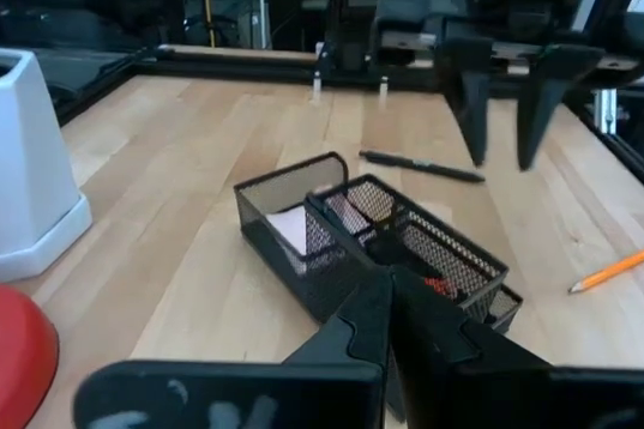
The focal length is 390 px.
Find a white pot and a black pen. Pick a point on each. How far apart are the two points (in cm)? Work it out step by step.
White pot: pixel (22, 209), depth ≈ 27.6 cm
Black pen: pixel (374, 157), depth ≈ 46.1 cm
Gap across the image ≈ 27.7 cm
Depth gap = 46.1 - 27.6 = 18.5 cm
Straight-line distance = √(gap across the image² + depth gap²) = √(27.7² + 18.5²) = 33.3 cm
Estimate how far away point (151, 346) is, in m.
0.26
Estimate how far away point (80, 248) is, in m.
0.33
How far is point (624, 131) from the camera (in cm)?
65.4
